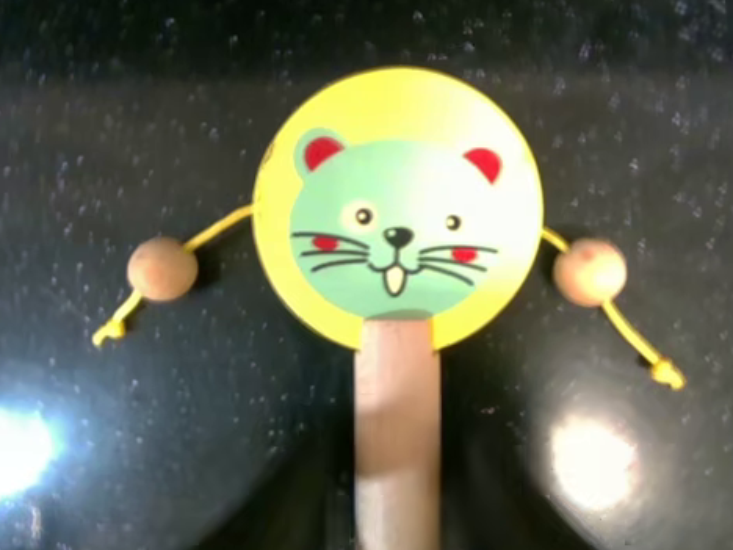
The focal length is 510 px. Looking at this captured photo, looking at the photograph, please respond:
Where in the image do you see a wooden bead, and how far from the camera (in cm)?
(162,267), 9.4 cm

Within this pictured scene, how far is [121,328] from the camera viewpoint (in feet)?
0.337

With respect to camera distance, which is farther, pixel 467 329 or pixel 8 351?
pixel 8 351

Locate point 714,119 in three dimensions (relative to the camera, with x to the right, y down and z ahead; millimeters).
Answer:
(66, -29, 93)

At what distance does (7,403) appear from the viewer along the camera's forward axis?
0.107m

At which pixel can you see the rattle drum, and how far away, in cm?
(397, 229), 8.1 cm

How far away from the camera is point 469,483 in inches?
2.99

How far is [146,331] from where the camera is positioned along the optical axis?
4.12 inches

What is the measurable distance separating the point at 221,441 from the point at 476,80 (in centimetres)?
8.6

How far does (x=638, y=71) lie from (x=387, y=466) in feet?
0.279

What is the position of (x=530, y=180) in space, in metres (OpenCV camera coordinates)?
(0.027, -0.015, 0.082)

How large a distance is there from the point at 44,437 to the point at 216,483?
37 millimetres

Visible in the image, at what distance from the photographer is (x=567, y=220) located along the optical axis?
0.314ft

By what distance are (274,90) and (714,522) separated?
120 mm

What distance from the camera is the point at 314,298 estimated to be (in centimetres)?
8.3

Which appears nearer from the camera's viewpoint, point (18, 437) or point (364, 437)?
point (364, 437)

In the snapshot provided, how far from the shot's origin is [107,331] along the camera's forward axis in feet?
0.337

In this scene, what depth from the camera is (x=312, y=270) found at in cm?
8.2
